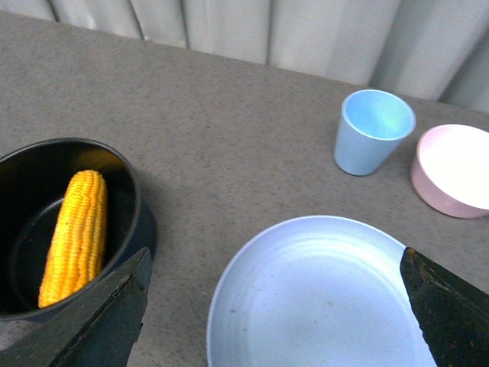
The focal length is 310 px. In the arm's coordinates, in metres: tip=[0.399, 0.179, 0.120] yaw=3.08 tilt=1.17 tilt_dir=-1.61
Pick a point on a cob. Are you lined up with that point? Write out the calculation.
Cob: pixel (75, 255)
Spot straight below the gripper: (260, 354)
Error right in the image ~ -0.169 m
Error up in the image ~ 0.070 m
Image right, in the arm's axes = (cos(yaw), sin(yaw)) = (cos(3.08), sin(3.08)) = (-0.998, 0.062)
Image up, in the arm's axes = (-sin(yaw), cos(yaw)) = (-0.062, -0.998)
Move = error right * image right + error up * image up = -0.169 * (-0.998, 0.062) + 0.070 * (-0.062, -0.998) = (0.164, -0.080) m
New position = tip + move = (0.399, 0.179) + (0.164, -0.080) = (0.563, 0.099) m
Distance to move = sqrt(0.164**2 + (-0.080)**2) = 0.182 m
Lined up (within 0.02 m)? 0.182 >= 0.02, so no
